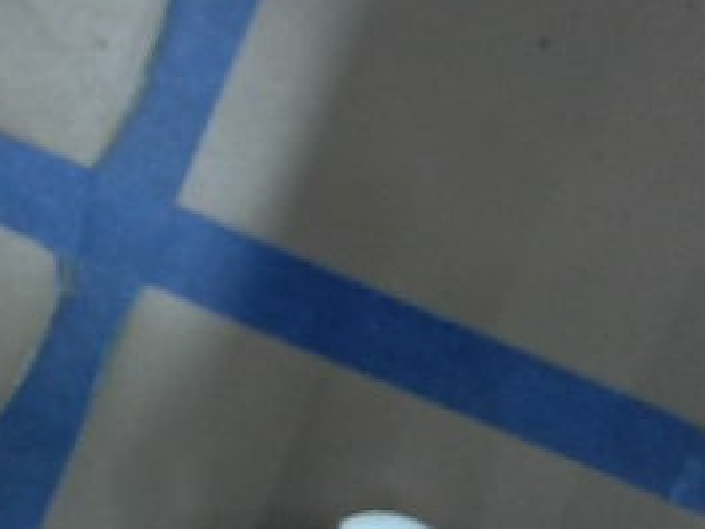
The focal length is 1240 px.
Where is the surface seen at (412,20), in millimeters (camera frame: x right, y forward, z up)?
(6, 127, 25)

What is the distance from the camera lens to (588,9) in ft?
0.42

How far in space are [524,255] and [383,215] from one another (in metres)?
0.02

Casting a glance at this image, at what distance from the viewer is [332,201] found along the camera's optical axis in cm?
13.3

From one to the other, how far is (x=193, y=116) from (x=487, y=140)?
0.03 m

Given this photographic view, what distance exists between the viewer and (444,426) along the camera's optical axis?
0.465 ft

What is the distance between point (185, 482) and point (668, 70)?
0.07 meters

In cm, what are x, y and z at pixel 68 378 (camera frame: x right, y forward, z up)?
(-3.2, 13.9, -1.3)

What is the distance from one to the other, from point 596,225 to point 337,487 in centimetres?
4.2

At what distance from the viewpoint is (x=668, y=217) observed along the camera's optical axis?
0.441ft

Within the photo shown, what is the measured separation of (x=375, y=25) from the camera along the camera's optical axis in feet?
0.42

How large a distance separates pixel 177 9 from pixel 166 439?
49mm

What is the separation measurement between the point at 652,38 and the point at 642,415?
0.139 ft

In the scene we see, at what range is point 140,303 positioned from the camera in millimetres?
136

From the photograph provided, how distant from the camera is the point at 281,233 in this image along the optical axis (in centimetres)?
13.4

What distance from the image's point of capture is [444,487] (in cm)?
14.4

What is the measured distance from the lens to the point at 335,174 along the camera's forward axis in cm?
13.2

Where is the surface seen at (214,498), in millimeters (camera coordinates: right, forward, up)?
(-16, 144, -27)
